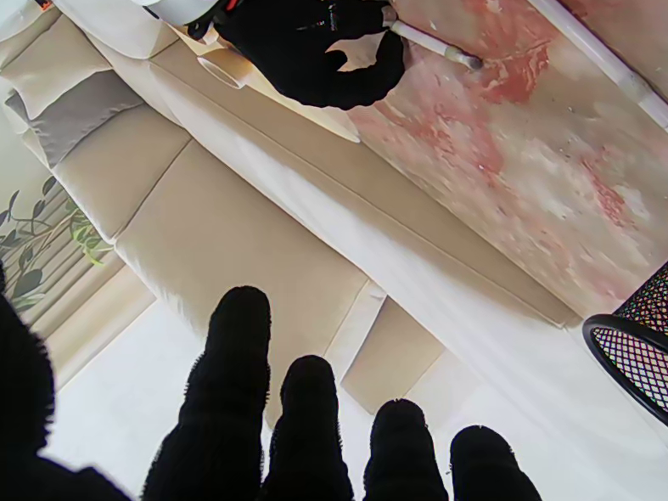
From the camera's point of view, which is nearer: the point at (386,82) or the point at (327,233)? The point at (386,82)
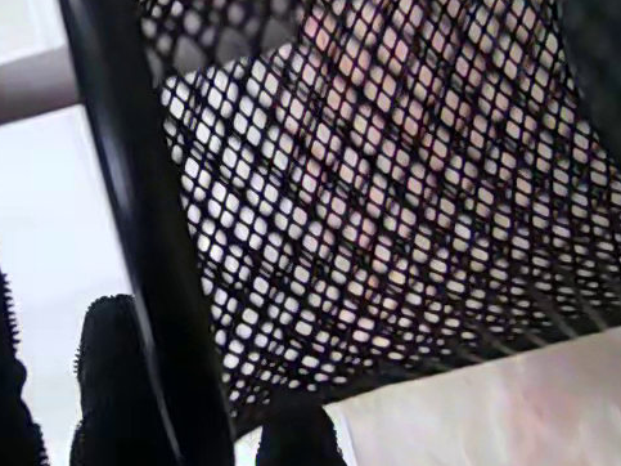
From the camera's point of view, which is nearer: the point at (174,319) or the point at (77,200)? The point at (174,319)
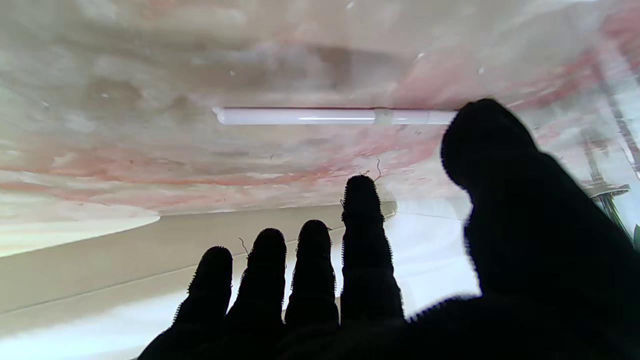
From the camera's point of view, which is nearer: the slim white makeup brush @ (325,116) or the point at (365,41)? The point at (365,41)
